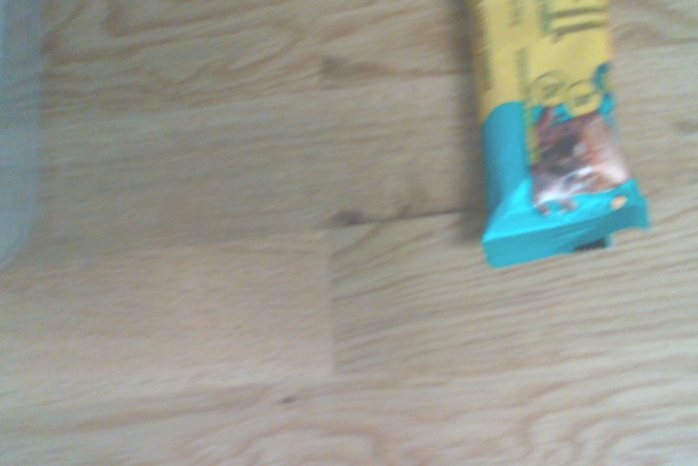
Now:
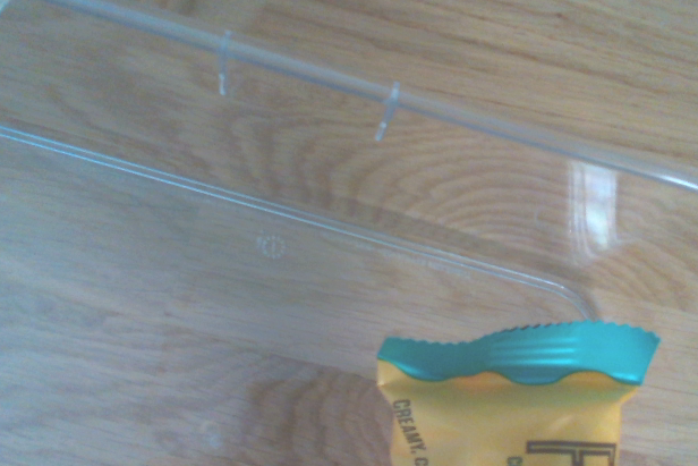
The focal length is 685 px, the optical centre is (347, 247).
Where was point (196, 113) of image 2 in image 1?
out of view
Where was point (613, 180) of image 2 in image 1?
out of view
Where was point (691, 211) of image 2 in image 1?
out of view
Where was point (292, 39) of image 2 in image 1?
out of view
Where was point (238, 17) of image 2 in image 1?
out of view
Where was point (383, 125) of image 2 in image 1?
out of view
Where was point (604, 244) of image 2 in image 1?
out of view
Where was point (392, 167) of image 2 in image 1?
out of view
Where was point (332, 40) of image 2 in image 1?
out of view
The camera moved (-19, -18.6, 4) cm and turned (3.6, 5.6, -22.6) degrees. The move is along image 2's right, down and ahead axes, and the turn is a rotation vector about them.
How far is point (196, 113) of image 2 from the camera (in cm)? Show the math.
Match in image 1: out of view, so can't triangulate
Estimated depth ≈ 22.2 cm
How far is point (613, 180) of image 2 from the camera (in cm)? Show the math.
Match in image 1: out of view, so can't triangulate
Estimated depth ≈ 23.7 cm
